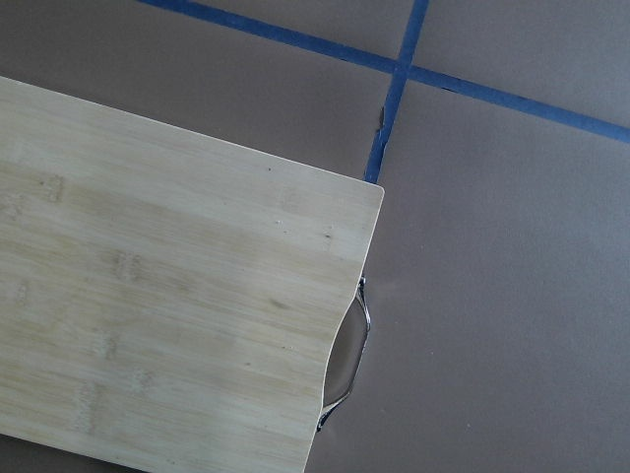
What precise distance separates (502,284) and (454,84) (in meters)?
0.152

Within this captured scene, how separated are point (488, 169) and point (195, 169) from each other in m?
0.212

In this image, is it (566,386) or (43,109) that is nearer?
(43,109)

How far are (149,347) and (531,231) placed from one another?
0.290 metres

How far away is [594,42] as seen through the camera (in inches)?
13.08

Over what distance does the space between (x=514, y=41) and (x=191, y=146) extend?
0.245 meters

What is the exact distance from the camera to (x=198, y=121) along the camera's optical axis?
32.7 cm

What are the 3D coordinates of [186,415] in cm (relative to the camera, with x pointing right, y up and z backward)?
(-9.3, -12.9, -32.5)

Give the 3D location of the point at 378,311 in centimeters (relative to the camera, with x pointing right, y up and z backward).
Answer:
(4.6, -5.7, -33.7)

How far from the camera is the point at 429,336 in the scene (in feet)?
1.115

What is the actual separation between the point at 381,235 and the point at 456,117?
0.332ft

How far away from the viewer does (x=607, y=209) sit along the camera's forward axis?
0.339 meters

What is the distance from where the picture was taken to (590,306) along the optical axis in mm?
343

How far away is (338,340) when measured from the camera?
336 mm

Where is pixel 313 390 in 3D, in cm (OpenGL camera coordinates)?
(-0.2, -11.2, -32.8)

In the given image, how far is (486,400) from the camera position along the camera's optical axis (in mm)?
344

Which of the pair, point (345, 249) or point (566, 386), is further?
point (566, 386)

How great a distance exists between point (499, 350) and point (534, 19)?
245 millimetres

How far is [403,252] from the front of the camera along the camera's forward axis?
1.101 ft

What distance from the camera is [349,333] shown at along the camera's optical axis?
0.337 metres
